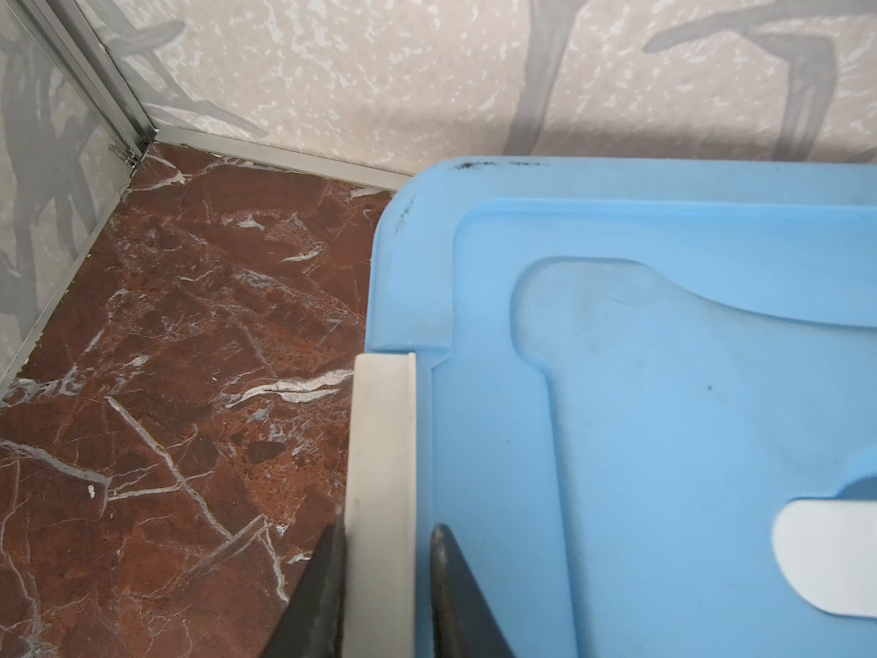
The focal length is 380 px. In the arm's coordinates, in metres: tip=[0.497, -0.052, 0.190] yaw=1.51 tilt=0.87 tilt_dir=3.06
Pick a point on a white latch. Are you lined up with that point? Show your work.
White latch: pixel (383, 433)
Spot straight below the gripper: (385, 551)
Error right in the picture: about -0.001 m
Error up in the picture: about 0.026 m
Picture right, in the arm's axes = (cos(yaw), sin(yaw)) = (cos(1.51), sin(1.51)) = (0.061, 0.998)
Picture up, in the arm's axes = (-sin(yaw), cos(yaw)) = (-0.998, 0.061)
Move = error right * picture right + error up * picture up = -0.001 * (0.061, 0.998) + 0.026 * (-0.998, 0.061) = (-0.026, 0.001) m
Target = tip + move = (0.497, -0.052) + (-0.026, 0.001) = (0.471, -0.051) m
Length of the move = sqrt((-0.026)^2 + 0.001^2) = 0.026 m
Lined up (within 0.02 m)? 0.026 >= 0.02, so no
